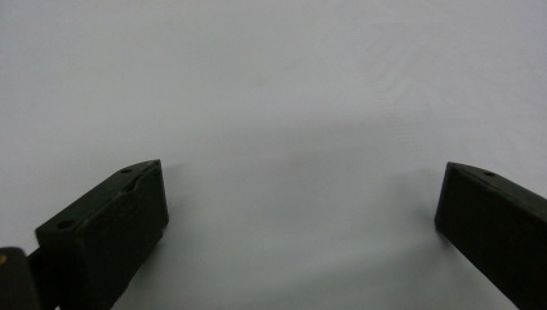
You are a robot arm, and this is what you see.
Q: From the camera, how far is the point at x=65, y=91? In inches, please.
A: around 5.4in
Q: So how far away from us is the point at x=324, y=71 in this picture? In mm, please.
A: around 141mm
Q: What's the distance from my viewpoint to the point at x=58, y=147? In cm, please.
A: around 12.5cm
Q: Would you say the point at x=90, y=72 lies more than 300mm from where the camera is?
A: no
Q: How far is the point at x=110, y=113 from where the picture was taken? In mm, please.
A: around 132mm
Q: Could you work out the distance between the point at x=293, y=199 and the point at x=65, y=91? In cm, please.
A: around 12.5cm
